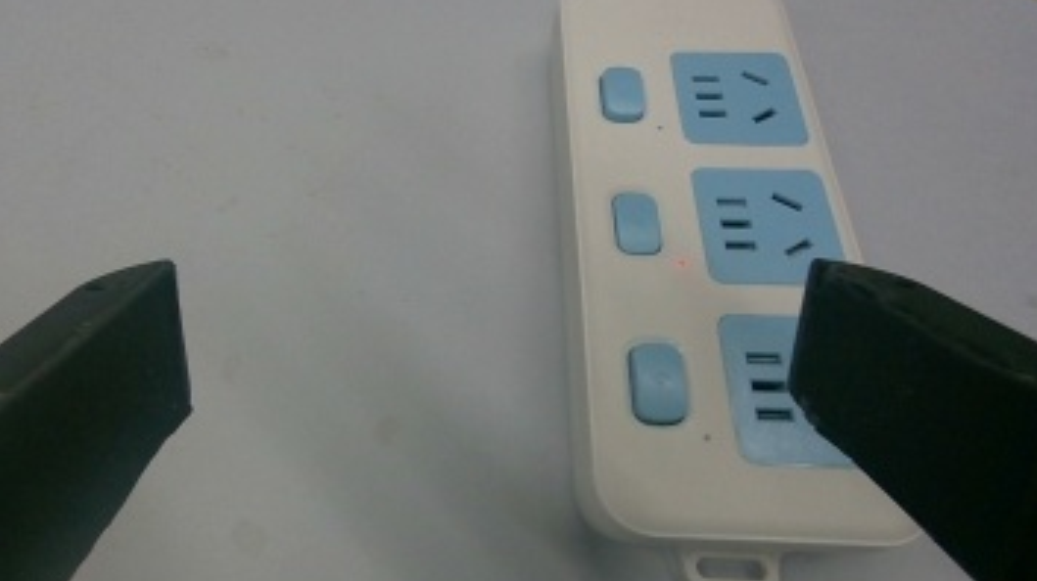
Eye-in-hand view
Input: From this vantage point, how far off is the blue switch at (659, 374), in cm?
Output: 14.4
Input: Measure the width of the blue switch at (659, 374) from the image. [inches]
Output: 0.5
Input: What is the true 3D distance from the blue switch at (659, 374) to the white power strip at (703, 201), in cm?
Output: 5.0
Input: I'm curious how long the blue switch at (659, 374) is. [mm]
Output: 18
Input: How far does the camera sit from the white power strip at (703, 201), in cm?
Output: 16.7
